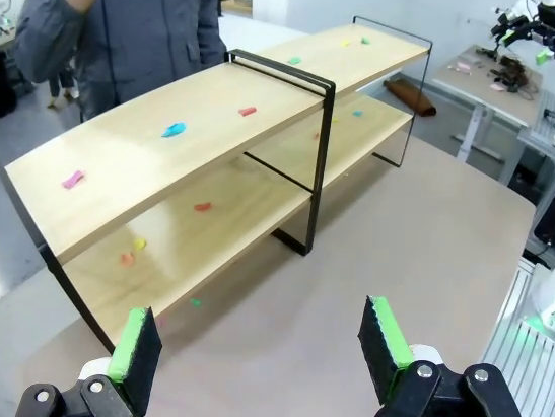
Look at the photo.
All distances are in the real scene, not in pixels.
Operator: From the spot at x=259, y=115, how far is the spot at x=240, y=71?
Robot: 14.0 cm.
Operator: From the spot at x=300, y=257, how far is the spot at x=120, y=200?
Robot: 45.4 cm.
Operator: From the spot at x=51, y=370, how far is the spot at x=488, y=257?
Robot: 92.1 cm.
